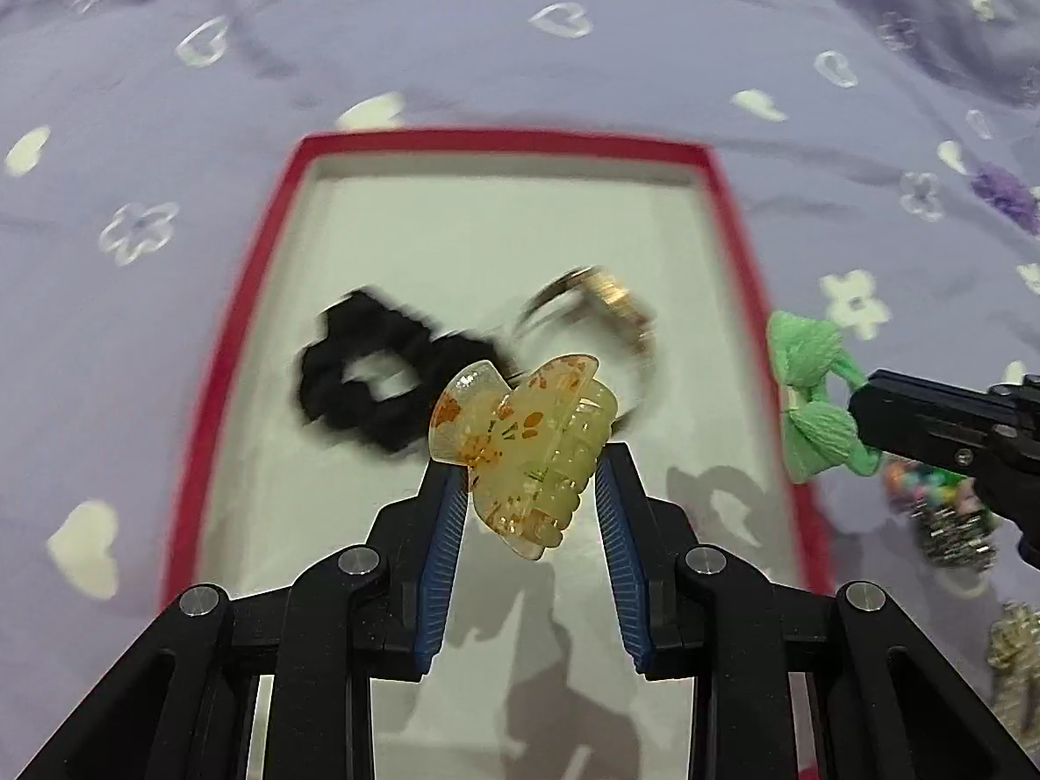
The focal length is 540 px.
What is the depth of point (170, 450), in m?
0.170
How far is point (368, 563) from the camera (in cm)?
7.7
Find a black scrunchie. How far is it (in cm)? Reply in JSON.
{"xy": [362, 325], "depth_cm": 20.0}
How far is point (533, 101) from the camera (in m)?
0.294
